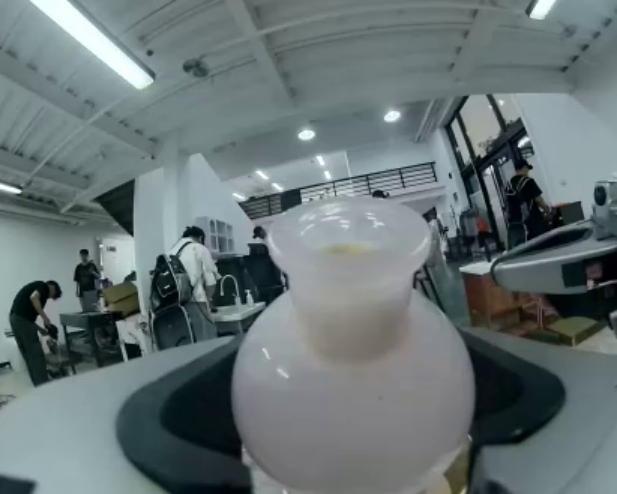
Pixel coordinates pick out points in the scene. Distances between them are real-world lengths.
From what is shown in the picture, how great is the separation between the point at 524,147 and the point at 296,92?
14.109 feet

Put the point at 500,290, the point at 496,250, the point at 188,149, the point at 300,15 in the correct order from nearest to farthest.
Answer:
the point at 300,15
the point at 500,290
the point at 188,149
the point at 496,250

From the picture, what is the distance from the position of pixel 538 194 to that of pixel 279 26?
10.325ft

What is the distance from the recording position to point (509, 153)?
10.708 feet

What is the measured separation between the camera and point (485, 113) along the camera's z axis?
3.63 m

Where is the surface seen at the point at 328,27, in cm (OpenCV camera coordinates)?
(8.9, -170.3, 127.9)

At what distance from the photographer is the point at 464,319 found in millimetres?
1826

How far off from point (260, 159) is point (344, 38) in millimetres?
5938

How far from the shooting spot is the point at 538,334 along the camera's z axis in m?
1.28

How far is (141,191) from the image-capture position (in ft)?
9.04

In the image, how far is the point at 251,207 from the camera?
783.1 centimetres

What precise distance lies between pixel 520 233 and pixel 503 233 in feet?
10.07

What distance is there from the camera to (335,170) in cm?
721.7

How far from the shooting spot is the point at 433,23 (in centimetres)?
113.7

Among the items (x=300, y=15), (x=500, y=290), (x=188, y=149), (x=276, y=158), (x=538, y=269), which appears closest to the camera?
(x=538, y=269)

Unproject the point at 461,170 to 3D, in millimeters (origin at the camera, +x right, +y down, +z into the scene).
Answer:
(4397, -2146, 5332)

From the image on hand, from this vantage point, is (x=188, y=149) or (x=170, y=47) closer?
(x=170, y=47)

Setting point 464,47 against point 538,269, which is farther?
point 464,47

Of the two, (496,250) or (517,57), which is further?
(496,250)

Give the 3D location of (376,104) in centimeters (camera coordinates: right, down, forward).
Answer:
(68.5, -150.7, 201.5)

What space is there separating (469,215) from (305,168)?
529.9 cm

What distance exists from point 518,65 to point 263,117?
3045 mm

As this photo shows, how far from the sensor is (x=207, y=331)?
1689 mm
